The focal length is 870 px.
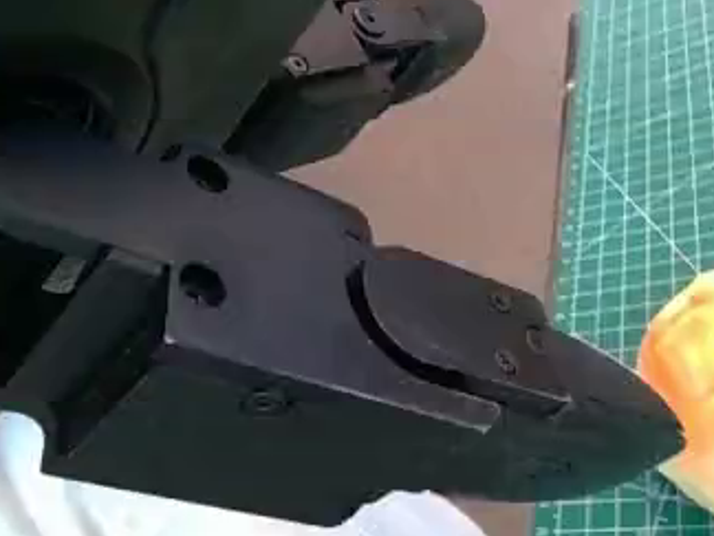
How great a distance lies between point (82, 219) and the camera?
0.209 feet

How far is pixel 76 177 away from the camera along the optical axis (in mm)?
66

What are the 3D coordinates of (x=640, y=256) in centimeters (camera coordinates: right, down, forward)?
(11.0, -0.5, 33.2)

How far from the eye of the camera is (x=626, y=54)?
41.3 cm

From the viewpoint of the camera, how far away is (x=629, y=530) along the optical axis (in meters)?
0.269

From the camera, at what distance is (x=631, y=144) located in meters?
0.373

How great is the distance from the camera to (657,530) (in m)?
0.264

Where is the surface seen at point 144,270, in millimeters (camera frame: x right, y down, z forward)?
(-16, 0, 65)

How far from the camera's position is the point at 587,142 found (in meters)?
0.390

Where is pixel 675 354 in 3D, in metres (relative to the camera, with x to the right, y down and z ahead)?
(0.090, 0.024, 0.243)

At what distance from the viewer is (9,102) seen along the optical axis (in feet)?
0.213

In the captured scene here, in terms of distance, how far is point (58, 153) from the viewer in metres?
0.066
